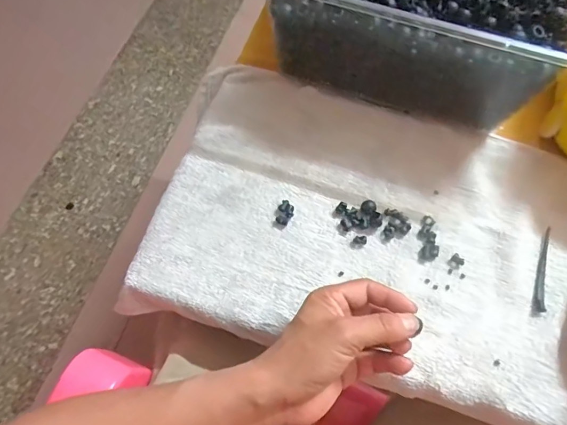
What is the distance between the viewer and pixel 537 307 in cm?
40.0

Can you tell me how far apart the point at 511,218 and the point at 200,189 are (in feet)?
1.05

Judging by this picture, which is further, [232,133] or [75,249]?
[75,249]

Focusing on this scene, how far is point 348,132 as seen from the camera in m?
0.48

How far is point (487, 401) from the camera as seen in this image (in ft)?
1.20

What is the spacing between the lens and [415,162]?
472 mm

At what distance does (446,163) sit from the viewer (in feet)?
1.54

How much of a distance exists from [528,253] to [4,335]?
921 mm

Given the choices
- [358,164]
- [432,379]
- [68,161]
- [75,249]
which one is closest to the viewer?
[432,379]

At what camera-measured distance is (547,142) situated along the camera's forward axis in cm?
48.0

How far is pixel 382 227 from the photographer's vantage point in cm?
42.8

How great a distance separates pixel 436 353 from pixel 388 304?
0.272 ft

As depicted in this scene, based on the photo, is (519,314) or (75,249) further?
(75,249)

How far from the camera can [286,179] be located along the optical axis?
17.77 inches

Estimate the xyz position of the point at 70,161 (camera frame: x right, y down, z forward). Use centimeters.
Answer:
(-52.7, -12.7, 105.5)

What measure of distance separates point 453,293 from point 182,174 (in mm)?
295

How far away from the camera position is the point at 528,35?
0.38 metres

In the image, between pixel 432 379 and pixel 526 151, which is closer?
pixel 432 379

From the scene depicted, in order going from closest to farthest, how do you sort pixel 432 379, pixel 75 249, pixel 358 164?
pixel 432 379
pixel 358 164
pixel 75 249

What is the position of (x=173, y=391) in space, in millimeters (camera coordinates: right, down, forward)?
(-79, 128, 304)

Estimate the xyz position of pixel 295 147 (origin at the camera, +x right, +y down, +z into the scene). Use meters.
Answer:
(0.013, -0.072, 0.471)

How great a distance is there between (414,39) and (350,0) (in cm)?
7.2

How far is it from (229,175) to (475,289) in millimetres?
270
